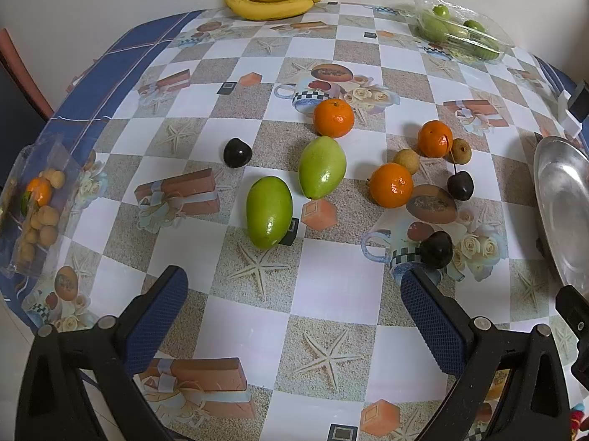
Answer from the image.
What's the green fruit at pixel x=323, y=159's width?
roughly 3.8 cm
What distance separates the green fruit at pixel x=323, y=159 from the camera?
roughly 19.9 cm
